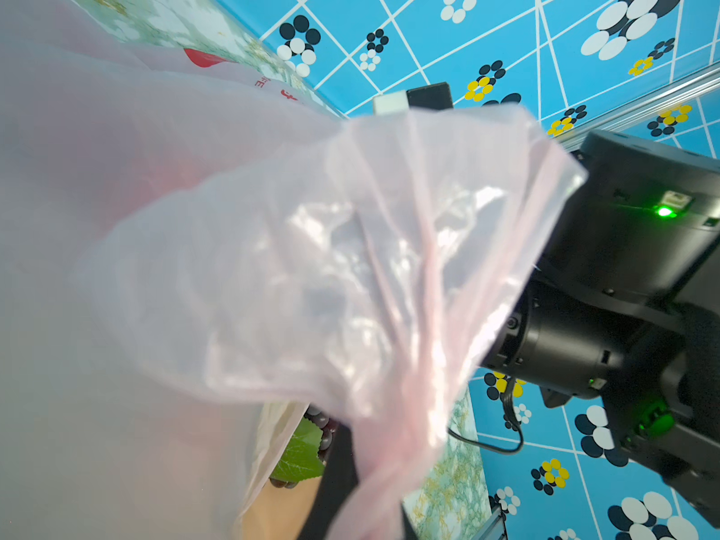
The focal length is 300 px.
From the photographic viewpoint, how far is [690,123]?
1.997 feet

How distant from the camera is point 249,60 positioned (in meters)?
0.41

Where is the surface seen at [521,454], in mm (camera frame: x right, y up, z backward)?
(358, -381, -704)

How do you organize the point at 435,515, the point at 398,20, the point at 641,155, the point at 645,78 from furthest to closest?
the point at 645,78, the point at 435,515, the point at 398,20, the point at 641,155

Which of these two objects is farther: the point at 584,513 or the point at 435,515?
the point at 584,513

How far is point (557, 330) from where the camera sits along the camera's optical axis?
0.495 ft

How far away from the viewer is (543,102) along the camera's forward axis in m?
0.64

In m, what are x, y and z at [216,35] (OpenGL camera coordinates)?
(-0.186, 0.283, -0.370)

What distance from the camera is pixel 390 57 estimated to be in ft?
1.70

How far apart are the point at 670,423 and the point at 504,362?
0.204ft

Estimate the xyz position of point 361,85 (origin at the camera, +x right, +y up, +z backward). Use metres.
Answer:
(0.002, 0.332, -0.562)

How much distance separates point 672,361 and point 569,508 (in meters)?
0.71

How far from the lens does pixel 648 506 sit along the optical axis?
0.57m

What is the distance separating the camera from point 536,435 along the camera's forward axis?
2.268 feet

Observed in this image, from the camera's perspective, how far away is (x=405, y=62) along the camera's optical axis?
529 mm

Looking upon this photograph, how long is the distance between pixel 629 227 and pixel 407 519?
0.12 m

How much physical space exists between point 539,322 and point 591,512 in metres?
0.72

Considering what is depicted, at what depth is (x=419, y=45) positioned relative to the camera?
1.656ft

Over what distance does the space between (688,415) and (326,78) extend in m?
0.60

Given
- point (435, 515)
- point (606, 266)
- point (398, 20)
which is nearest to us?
point (606, 266)

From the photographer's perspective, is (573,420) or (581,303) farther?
(573,420)

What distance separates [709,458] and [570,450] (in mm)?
666

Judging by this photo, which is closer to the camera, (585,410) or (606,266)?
(606,266)
